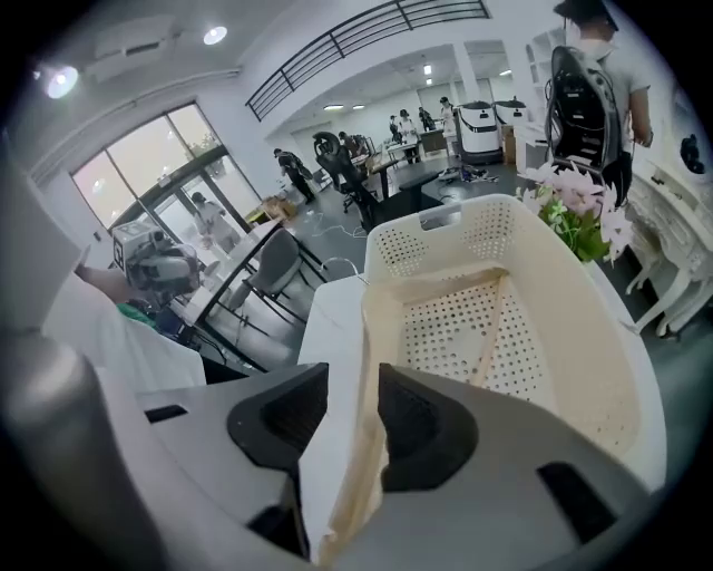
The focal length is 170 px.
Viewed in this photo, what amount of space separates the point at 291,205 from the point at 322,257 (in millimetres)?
3030

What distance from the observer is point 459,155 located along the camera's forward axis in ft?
7.706

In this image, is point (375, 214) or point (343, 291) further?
point (375, 214)

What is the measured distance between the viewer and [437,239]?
0.929 feet

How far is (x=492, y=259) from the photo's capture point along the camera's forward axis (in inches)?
11.01

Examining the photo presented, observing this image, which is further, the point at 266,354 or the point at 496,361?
the point at 266,354

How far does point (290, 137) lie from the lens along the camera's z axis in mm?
4097

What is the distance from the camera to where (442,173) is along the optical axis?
7.372 feet

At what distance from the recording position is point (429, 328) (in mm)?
276

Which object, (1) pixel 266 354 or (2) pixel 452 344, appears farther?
(1) pixel 266 354

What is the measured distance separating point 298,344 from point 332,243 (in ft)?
4.585

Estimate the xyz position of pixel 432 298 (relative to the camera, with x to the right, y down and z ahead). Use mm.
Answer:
(151, 30, 307)

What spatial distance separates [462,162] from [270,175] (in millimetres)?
4952

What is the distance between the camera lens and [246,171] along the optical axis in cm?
379.5

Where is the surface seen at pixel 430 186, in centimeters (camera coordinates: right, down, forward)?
(115.7, -146.5, 223.5)

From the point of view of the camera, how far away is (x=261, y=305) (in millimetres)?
2030

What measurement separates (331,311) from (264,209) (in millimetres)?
4927
